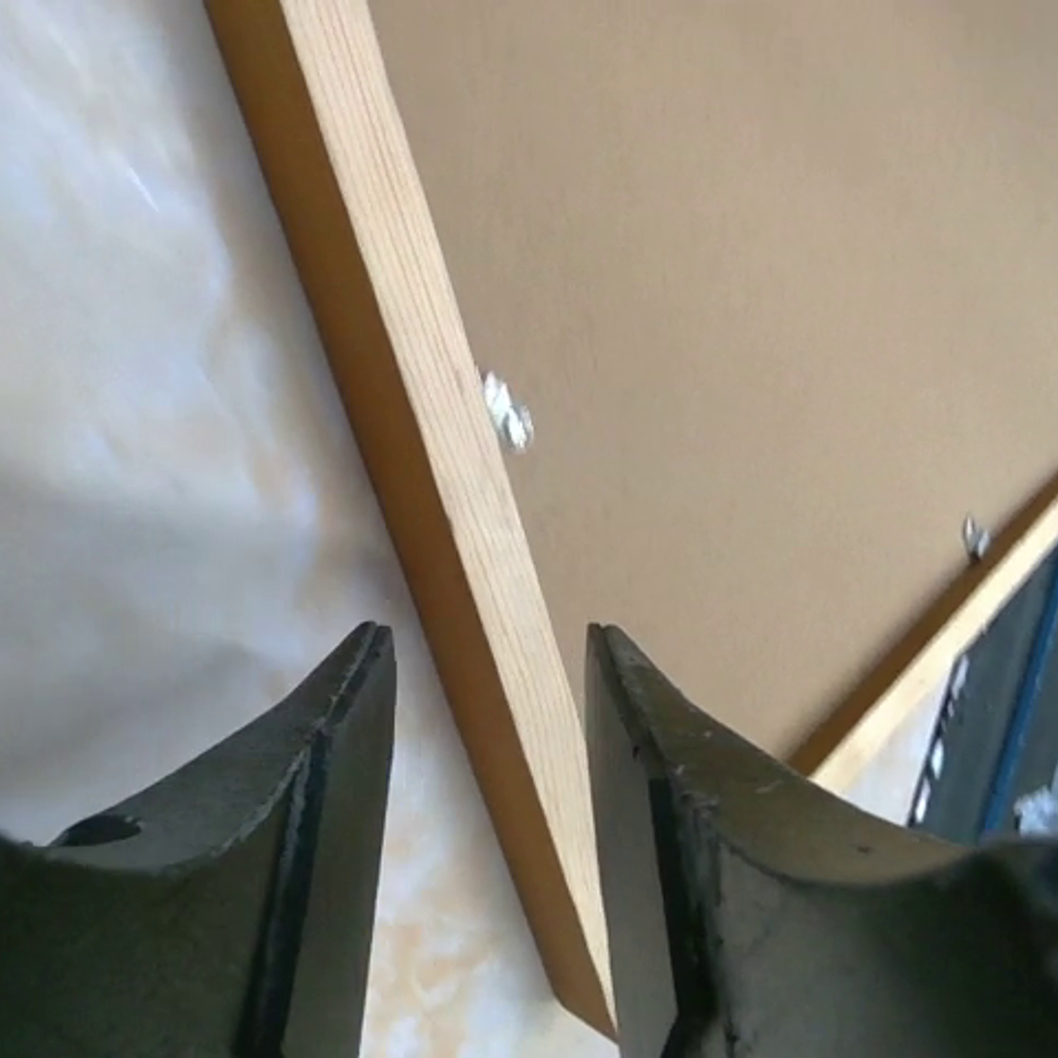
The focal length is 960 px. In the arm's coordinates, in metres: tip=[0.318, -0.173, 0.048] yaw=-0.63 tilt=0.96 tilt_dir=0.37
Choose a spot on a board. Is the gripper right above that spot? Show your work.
Board: pixel (743, 219)
Going straight down, the gripper lands at: (371, 615)
Error right in the picture: about 0.095 m
Error up in the picture: about 0.083 m
Picture right, in the arm's axes = (cos(yaw), sin(yaw)) = (cos(-0.63), sin(-0.63)) = (0.808, -0.589)
Picture up, in the arm's axes = (-sin(yaw), cos(yaw)) = (0.589, 0.808)
Move = error right * picture right + error up * picture up = 0.095 * (0.808, -0.589) + 0.083 * (0.589, 0.808) = (0.126, 0.011) m
New position = tip + move = (0.318, -0.173) + (0.126, 0.011) = (0.444, -0.162) m
Distance to move = sqrt(0.126^2 + 0.011^2) = 0.126 m
Lined up (within 0.02 m)? 0.126 >= 0.02, so no
